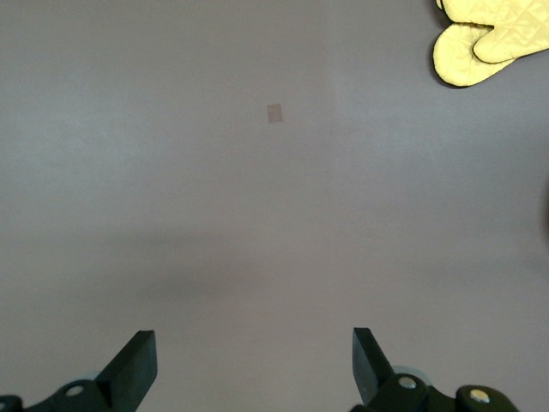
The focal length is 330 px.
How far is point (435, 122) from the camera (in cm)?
54.6
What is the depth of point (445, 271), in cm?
57.4
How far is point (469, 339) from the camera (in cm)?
58.7
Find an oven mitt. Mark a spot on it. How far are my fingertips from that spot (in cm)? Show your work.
Where the fingertips would meet: at (256, 335), depth ≈ 16.4 cm
Oven mitt: at (458, 66), depth ≈ 52.1 cm
Forward = object depth − fingertip depth = 52.1 − 16.4 = 35.7 cm
Right of the fingertips ≈ 29.7 cm
Down from the fingertips ≈ -28.9 cm
Straight-line distance = √(forward² + right² + down²) = √(35.7² + 29.7² + (-28.9)²) = 54.7 cm
